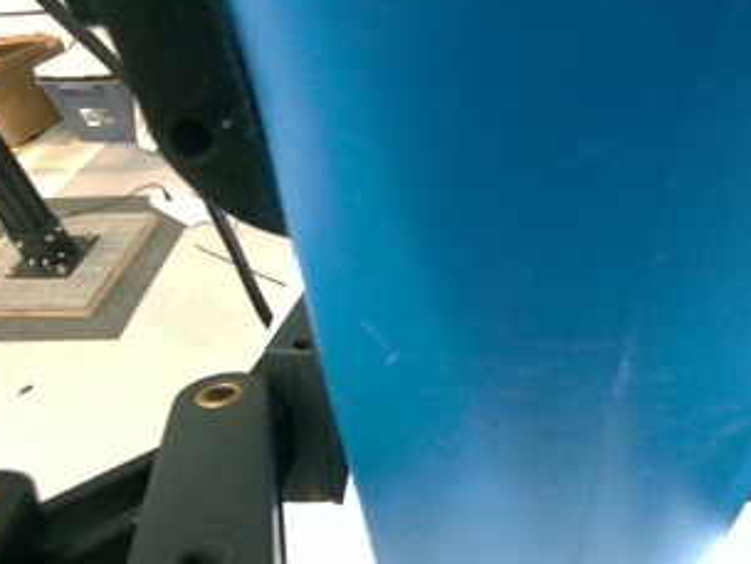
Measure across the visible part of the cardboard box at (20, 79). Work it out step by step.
Physical size ≈ 41.9 cm
Opposite edges: (20, 35), (20, 142)
Size in pixels = 142 - 35 = 107 px
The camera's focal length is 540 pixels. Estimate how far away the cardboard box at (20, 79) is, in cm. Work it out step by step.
Distance = focal length * physical size / size in pixels = 540 * 41.9 / 107 = 211.5 cm
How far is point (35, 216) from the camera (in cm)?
145.4
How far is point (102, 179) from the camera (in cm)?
195.0
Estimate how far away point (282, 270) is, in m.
1.467
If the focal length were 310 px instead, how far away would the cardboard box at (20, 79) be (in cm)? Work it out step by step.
Distance = focal length * physical size / size in pixels = 310 * 41.9 / 107 = 121.4 cm
